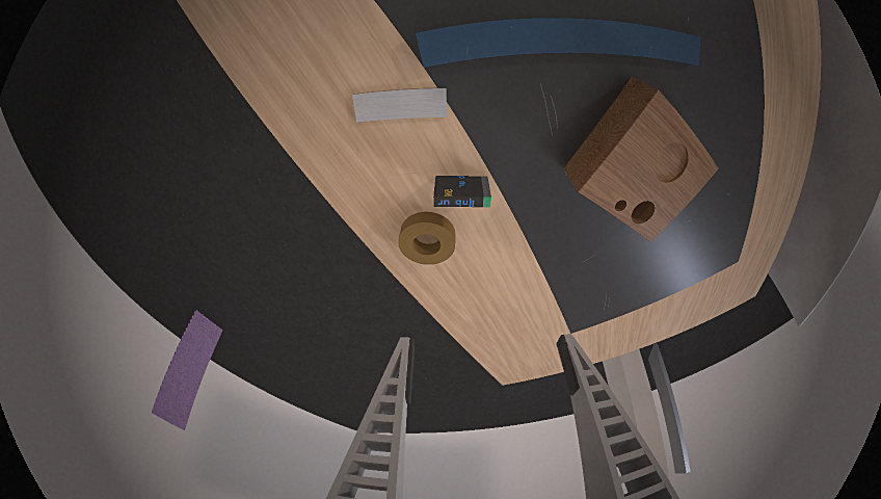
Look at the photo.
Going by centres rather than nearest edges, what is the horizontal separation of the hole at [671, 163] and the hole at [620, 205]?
About 6.9 centimetres
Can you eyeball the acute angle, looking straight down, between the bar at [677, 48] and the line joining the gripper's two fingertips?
About 12°
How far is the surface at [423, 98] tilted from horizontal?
About 0°
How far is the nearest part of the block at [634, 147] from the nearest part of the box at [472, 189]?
About 7.9 centimetres
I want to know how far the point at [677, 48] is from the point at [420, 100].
About 24.9 centimetres
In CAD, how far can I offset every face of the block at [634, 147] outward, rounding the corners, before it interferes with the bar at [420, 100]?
About 12.8 centimetres
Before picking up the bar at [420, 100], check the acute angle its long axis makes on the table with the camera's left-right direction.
About 2°
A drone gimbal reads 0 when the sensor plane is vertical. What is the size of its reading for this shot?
About 46°
